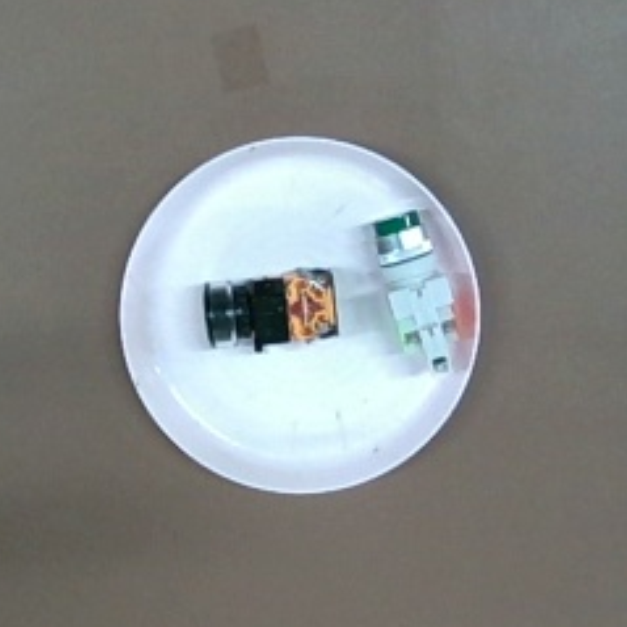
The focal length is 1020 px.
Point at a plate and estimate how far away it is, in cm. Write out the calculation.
Position in the image: (200, 428)
Endpoints: (119, 316), (481, 316)
Size in pixels = 481 - 119 = 362 px
Actual size: about 18.6 cm
Distance from the camera = focal length * actual size / size in pixels = 1020 * 18.6 / 362 = 52.4 cm
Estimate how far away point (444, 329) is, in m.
0.503
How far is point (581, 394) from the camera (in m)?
0.540
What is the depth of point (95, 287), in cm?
54.0
